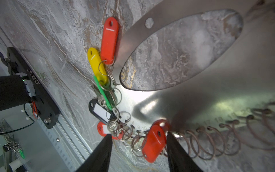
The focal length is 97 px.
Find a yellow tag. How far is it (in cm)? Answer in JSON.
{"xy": [96, 65], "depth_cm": 12.5}
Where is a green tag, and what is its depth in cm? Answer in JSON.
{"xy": [102, 92], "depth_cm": 12.3}
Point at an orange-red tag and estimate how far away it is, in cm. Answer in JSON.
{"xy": [109, 40], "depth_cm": 11.1}
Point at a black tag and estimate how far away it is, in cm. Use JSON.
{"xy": [99, 110], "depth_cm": 14.3}
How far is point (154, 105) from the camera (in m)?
0.110
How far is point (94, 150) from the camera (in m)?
0.071
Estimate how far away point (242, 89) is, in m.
0.075
